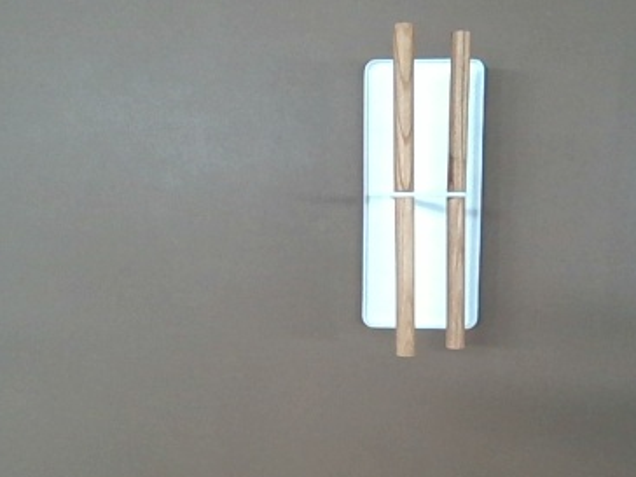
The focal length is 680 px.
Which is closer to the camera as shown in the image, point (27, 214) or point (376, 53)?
point (376, 53)

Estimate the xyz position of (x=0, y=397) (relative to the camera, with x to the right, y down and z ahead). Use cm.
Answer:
(-31.5, 15.9, 68.2)

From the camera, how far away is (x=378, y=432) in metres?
0.635

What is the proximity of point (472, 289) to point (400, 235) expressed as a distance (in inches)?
5.80

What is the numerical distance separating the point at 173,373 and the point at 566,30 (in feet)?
1.577

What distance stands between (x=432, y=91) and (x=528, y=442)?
1.109ft

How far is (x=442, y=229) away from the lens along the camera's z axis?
58.4 centimetres

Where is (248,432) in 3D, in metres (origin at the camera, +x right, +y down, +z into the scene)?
(-0.067, 0.189, 0.652)

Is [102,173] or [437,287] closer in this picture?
[437,287]

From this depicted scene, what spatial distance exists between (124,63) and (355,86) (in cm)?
21.4

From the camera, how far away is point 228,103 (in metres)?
0.641

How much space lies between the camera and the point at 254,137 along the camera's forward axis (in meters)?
0.640

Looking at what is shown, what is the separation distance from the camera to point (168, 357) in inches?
25.93

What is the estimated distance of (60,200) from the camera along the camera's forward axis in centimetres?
66.6

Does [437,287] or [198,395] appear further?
[198,395]

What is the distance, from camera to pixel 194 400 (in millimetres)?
657

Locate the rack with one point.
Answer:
[425, 187]

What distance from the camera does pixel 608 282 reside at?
1.973 ft
